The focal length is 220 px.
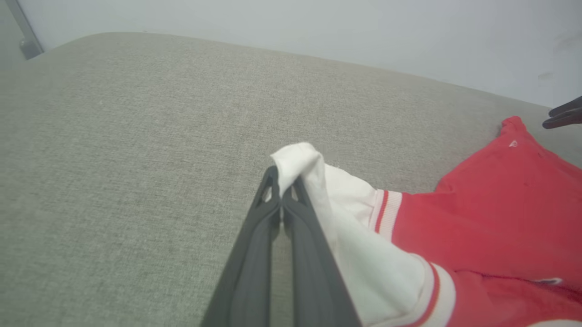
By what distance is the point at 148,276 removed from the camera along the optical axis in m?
0.13

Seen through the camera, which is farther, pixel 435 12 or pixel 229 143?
pixel 435 12

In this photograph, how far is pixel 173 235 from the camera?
147mm

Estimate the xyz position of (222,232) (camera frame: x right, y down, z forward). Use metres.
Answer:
(-0.047, 0.052, 0.153)

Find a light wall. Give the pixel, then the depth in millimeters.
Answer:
(318, 27), 552 millimeters

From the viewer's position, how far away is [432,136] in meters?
0.26

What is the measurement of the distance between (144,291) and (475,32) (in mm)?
795

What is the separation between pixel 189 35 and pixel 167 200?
574mm

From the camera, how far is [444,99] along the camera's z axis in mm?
345

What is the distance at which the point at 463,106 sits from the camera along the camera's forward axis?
1.109 feet

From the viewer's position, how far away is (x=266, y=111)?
24.7 cm

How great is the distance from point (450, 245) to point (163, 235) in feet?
0.68

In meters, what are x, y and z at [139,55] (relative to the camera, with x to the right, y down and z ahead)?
(-0.216, -0.144, 0.309)

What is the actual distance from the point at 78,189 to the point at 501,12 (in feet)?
2.74

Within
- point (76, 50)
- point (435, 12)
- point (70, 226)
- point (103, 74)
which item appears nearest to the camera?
point (70, 226)

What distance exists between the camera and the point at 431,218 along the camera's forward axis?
0.581 ft

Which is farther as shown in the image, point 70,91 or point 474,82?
point 474,82

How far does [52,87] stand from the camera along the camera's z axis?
234 millimetres
